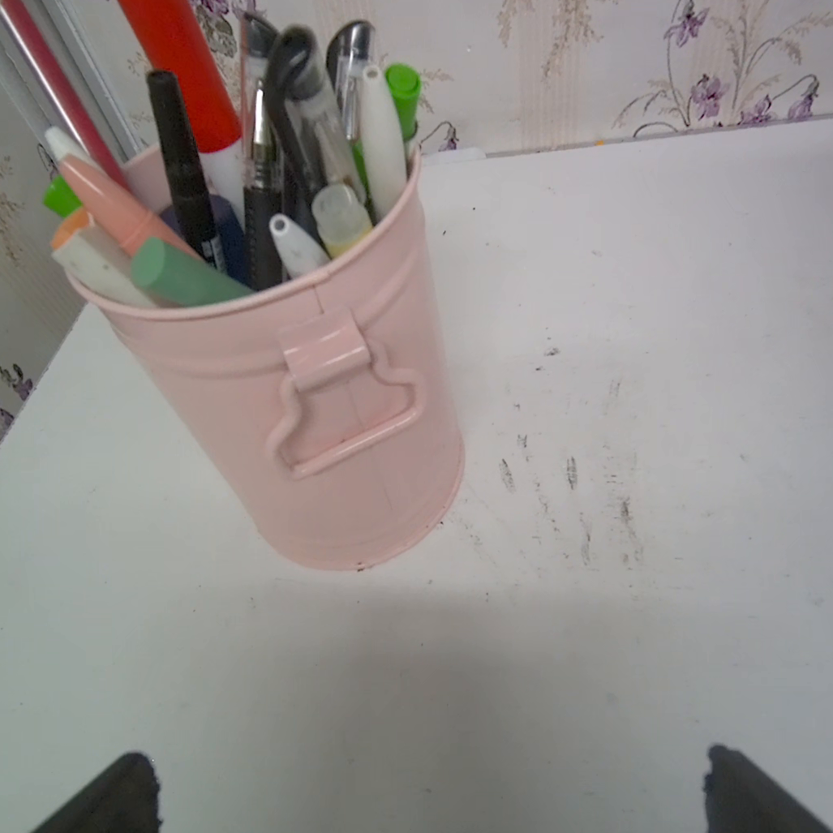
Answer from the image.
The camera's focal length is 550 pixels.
Is the gripper lined up with the pink metal cup at (329, 395) to within 31 mm?

no

If the end effector travels 32 mm straight along where it's pointed, does it stop short of the pink metal cup at (329, 395)?

yes

